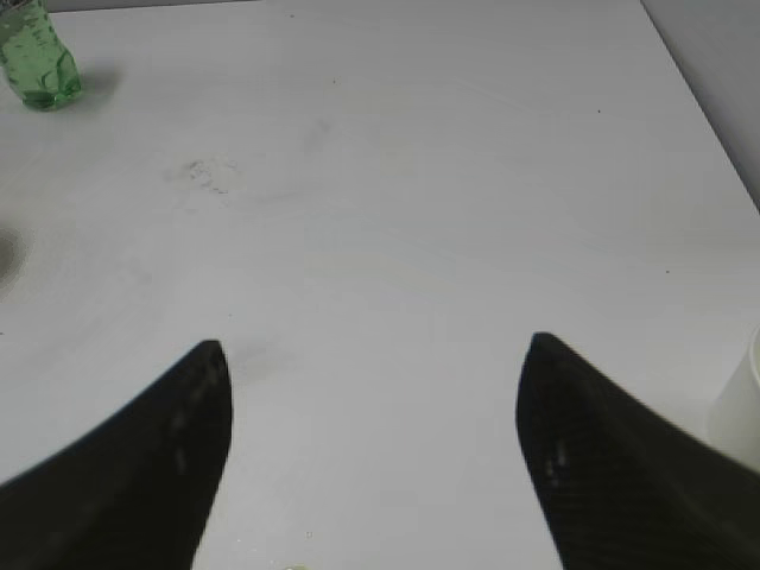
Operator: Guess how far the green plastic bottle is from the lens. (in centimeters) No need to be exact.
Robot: About 51 centimetres.
